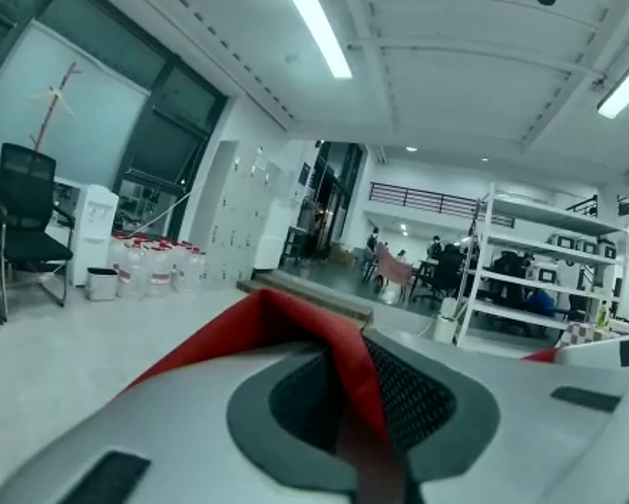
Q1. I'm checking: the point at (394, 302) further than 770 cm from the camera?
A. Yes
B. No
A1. B.

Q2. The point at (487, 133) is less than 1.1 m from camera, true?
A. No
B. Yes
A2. A.

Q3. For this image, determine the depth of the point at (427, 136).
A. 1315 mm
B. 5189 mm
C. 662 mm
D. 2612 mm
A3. D.

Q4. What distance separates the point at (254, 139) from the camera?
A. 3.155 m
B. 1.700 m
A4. A.

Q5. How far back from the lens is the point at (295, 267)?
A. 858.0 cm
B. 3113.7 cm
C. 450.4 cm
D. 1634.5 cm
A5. C.

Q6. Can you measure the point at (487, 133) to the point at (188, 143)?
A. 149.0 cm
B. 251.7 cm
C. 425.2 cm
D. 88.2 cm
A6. C.

